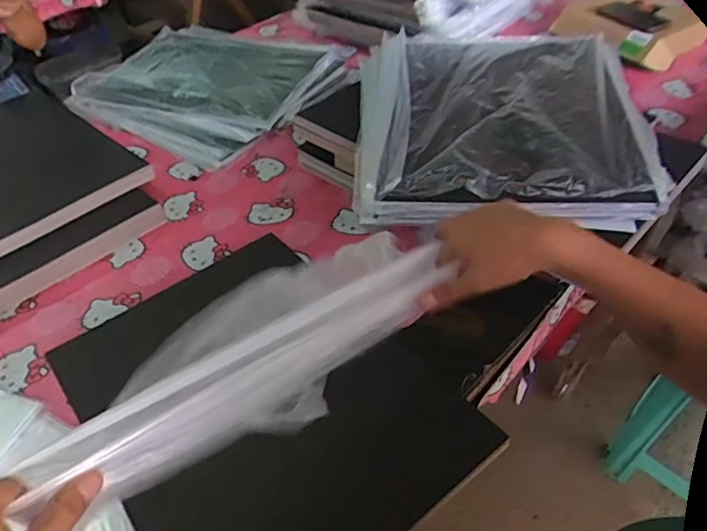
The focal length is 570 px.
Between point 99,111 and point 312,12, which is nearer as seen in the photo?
point 99,111

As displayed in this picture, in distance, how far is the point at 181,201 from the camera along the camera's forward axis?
43.38 inches

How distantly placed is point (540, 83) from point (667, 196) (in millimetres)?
357

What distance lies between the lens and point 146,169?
1104 mm

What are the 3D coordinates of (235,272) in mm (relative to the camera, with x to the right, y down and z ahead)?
(-189, 12, 915)

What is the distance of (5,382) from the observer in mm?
811

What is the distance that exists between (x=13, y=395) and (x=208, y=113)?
0.729 m

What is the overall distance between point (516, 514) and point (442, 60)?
1214 millimetres

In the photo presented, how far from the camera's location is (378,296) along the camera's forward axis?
50.2 centimetres

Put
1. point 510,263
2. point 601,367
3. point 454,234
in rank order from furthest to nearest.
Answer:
1. point 601,367
2. point 454,234
3. point 510,263

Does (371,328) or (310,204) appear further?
(310,204)

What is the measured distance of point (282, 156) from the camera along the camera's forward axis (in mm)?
1210

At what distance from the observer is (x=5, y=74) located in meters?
1.458

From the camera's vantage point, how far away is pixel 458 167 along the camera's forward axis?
84.9 cm

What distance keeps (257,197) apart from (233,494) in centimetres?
62.6

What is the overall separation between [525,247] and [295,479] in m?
0.352

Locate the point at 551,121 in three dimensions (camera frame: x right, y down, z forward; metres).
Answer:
(0.335, -0.243, 0.973)

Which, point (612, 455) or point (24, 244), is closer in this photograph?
point (24, 244)

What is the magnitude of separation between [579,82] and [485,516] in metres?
1.152

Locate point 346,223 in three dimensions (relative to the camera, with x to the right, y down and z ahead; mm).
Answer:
(-13, -75, 1022)

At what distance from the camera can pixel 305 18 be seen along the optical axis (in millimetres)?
1717

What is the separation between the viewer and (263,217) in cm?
106.1

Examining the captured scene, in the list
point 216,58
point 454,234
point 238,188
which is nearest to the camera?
point 454,234
